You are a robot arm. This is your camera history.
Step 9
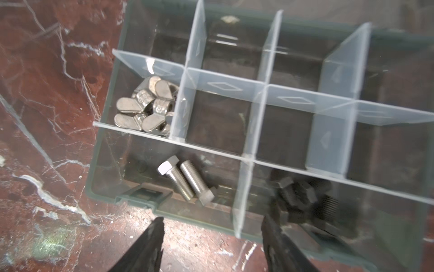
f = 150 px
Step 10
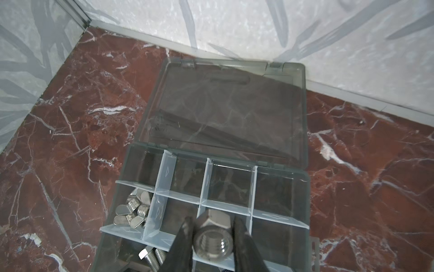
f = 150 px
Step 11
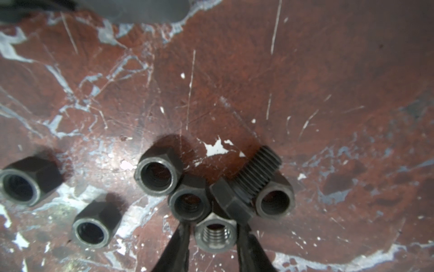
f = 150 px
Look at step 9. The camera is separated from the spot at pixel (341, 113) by 13.6 centimeters.
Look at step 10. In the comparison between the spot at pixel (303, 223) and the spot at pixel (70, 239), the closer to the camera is the spot at pixel (303, 223).
